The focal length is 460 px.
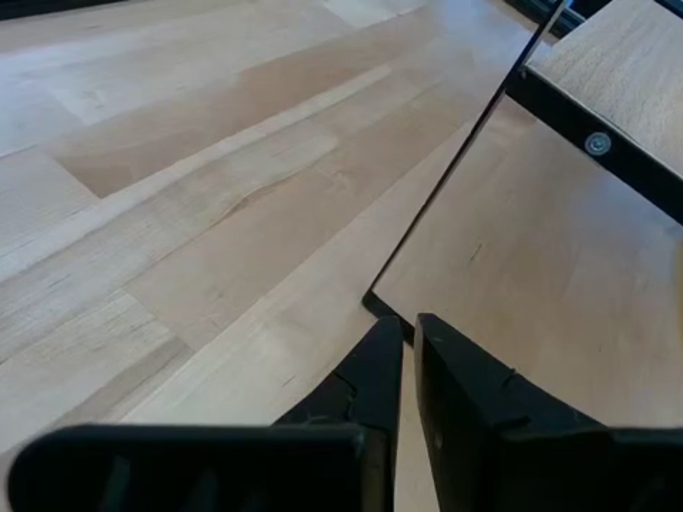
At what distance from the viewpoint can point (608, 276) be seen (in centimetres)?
34.2

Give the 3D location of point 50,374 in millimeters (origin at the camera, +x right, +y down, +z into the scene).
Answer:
(-114, 47, 184)

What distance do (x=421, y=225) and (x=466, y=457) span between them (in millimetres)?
248

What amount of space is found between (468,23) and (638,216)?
0.999 ft

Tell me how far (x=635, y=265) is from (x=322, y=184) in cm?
26.6

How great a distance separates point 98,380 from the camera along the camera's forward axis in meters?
0.188

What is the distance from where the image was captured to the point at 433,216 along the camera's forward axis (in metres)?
0.315

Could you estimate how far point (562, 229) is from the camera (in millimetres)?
359

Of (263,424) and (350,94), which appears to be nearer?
(263,424)

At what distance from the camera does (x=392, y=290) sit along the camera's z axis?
10.44 inches

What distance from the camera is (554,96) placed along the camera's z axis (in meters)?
0.140

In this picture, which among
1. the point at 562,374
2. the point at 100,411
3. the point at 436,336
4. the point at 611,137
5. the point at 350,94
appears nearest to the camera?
the point at 436,336

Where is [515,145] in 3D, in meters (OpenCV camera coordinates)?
(0.158, -0.100, 0.411)

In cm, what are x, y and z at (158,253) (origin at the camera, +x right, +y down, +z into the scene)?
(-9.0, -0.1, 23.1)

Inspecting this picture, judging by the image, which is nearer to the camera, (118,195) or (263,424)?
(263,424)

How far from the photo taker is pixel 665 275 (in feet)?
1.212

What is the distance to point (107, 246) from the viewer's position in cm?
22.4

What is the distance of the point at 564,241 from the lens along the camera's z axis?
350mm

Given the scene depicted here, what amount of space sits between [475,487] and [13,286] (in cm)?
20.9

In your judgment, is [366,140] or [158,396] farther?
[366,140]

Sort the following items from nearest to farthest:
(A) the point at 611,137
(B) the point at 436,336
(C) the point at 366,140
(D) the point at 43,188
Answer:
(B) the point at 436,336 → (A) the point at 611,137 → (D) the point at 43,188 → (C) the point at 366,140

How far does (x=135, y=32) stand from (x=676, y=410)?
0.443 meters

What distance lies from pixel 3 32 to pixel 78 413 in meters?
0.245
